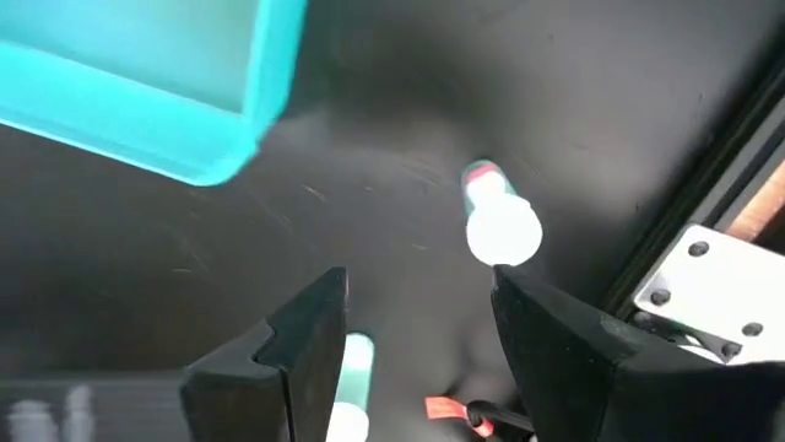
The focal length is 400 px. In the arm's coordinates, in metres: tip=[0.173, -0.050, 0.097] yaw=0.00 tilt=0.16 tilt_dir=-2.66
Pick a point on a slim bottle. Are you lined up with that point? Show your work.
Slim bottle: at (502, 221)
Where the gripper would land: (440, 170)
Offset right in the image: about 0.024 m
Offset up in the image: about 0.000 m
Image right, in the arm's axes = (cos(yaw), sin(yaw)) = (cos(0.00), sin(0.00)) = (1.000, 0.000)
Image up, in the arm's axes = (-sin(yaw), cos(yaw)) = (0.000, 1.000)
Move = offset right * image right + offset up * image up = 0.024 * (1.000, 0.000) + 0.000 * (0.000, 1.000) = (0.024, 0.000) m
Target = tip + move = (0.173, -0.050) + (0.024, 0.000) = (0.197, -0.050) m
Length of the move = sqrt(0.024^2 + 0.000^2) = 0.024 m
Lined up (within 0.02 m)? 0.024 >= 0.02, so no
